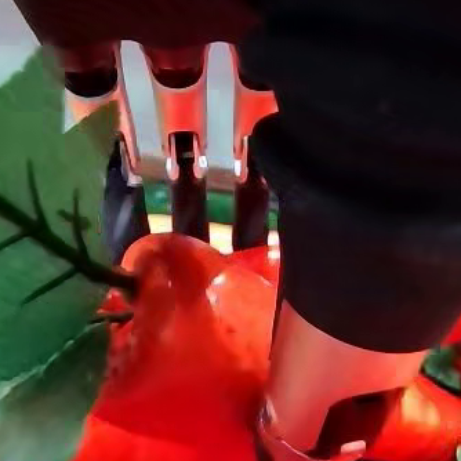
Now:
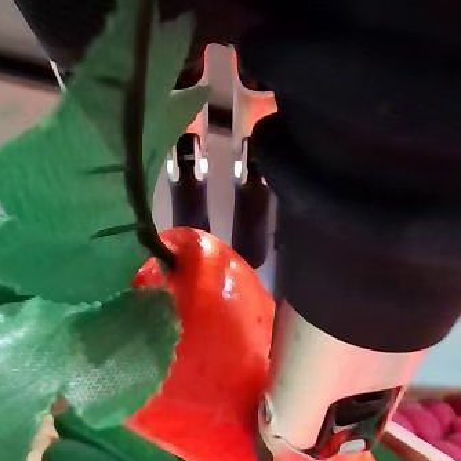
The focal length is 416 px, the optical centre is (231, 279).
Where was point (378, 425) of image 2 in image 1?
on the gripper
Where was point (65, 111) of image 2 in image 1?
moved
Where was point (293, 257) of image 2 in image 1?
on the gripper
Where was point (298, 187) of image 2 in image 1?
on the gripper
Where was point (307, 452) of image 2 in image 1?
on the gripper
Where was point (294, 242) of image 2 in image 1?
on the gripper
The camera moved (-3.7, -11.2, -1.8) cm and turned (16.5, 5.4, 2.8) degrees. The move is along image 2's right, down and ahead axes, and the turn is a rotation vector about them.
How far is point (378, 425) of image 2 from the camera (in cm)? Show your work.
In image 1: it moves with the camera, so can't triangulate
Estimated depth ≈ 9.3 cm
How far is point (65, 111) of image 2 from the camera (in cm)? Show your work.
In image 1: it moved, so can't triangulate
Estimated depth ≈ 6.8 cm
